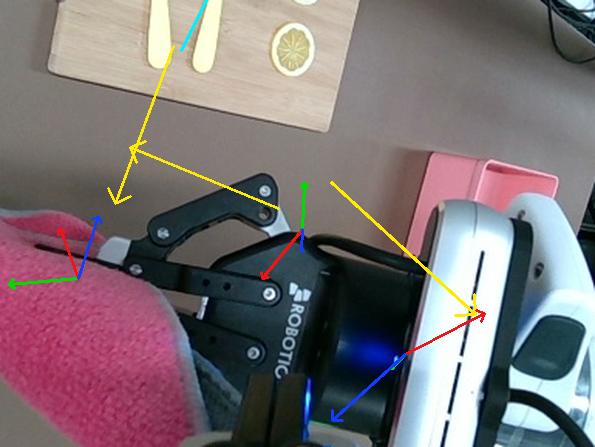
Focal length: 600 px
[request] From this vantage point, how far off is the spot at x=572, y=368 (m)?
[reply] Roughly 0.256 m from the viewpoint.
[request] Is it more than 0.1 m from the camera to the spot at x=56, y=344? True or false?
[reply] True.
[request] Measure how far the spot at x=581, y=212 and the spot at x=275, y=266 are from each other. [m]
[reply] roughly 1.365 m
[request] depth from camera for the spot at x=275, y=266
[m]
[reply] Somewhere near 0.260 m.
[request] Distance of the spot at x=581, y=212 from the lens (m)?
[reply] It's about 1.432 m away.
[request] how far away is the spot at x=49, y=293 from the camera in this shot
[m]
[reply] That's 0.206 m.
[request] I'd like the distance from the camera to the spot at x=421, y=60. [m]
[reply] Maybe 0.870 m.
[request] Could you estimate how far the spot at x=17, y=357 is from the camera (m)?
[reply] I'd estimate 0.202 m.
